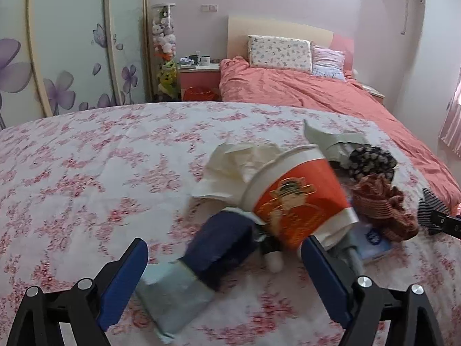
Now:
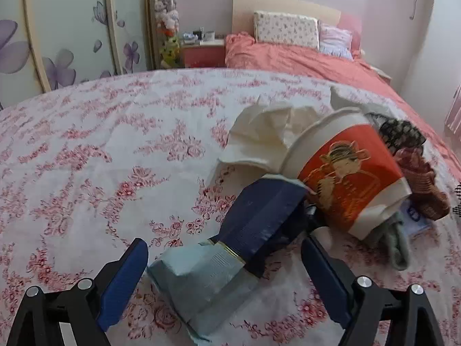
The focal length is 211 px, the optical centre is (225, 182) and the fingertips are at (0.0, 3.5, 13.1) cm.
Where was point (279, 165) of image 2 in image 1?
[239, 199]
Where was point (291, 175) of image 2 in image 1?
[247, 208]
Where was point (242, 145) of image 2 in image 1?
[214, 179]
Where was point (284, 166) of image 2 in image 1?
[243, 200]
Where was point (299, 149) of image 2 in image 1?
[254, 185]
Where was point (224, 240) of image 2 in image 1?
[184, 260]
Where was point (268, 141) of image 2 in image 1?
[235, 176]
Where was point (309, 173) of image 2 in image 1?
[261, 206]
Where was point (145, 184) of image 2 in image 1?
[131, 212]
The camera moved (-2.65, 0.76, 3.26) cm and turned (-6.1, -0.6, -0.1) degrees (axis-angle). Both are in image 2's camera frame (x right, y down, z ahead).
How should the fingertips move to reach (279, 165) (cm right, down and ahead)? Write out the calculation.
Match in image 1: (239, 199)
Lens distortion: small
With the camera's turn undone = (239, 199) rotated by (6.1, 0.6, 0.1) degrees = (241, 177)
Disparity in x = 241 - 279 = -38 px
Pixels from centre = 241 - 225 = 16 px
Depth = (focal length * move right - pixels from centre * move ahead) / disparity = (211 * (-2.65) - 16 * 3.26) / (-38) = (-559.15 - 52.16) / (-38) = -611.31 / (-38) = 16.1 cm
Right of the camera = (x - centre x) * depth / focal length = (279 - 225) * 16.1 / 211 = 4.1 cm
Down from the camera = (y - centre y) * depth / focal length = (165 - 182) * 16.1 / 211 = -1.3 cm
Offset = (right, down, depth) - fingertips = (4.1, -1.3, 16.1) - (0.0, 3.5, 13.1) = (4.1, -4.8, 3.0) cm
Between the fingers? no
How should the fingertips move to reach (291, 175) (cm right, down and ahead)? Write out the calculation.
Match in image 1: (247, 208)
Lens distortion: small
With the camera's turn undone = (247, 208) rotated by (6.1, 0.6, 0.1) degrees = (249, 185)
Disparity in x = 249 - 291 = -42 px
Pixels from centre = 249 - 225 = 24 px
Depth = (focal length * move right - pixels from centre * move ahead) / disparity = (211 * (-2.65) - 24 * 3.26) / (-42) = (-559.15 - 78.24) / (-42) = -637.39 / (-42) = 15.2 cm
Right of the camera = (x - centre x) * depth / focal length = (291 - 225) * 15.2 / 211 = 4.8 cm
Down from the camera = (y - centre y) * depth / focal length = (175 - 182) * 15.2 / 211 = -0.5 cm
Offset = (right, down, depth) - fingertips = (4.8, -0.5, 15.2) - (0.0, 3.5, 13.1) = (4.8, -4.0, 2.1) cm
Between the fingers? no
